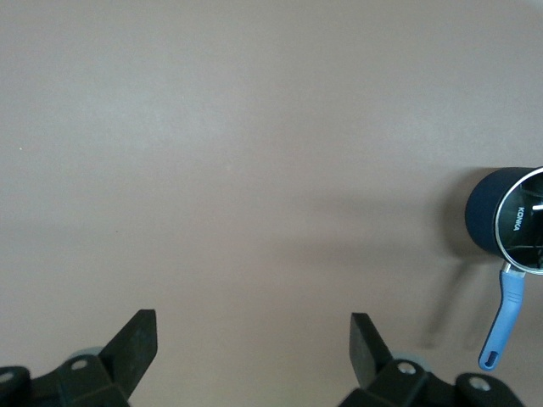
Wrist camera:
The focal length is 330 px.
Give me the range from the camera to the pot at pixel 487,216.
Around 20.4 inches.

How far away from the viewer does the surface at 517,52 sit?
I'd estimate 21.7 inches.

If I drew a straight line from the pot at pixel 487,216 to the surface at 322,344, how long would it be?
Roughly 14.2 inches.

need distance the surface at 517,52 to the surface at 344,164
Estimated: 13.6 inches.

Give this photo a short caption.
Robot gripper near a blue-handled pot

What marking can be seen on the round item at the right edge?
The word KONKA in light letters

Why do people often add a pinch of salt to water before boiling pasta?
To season the pasta

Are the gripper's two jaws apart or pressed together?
The two jaws are apart, with a wide gap between them.

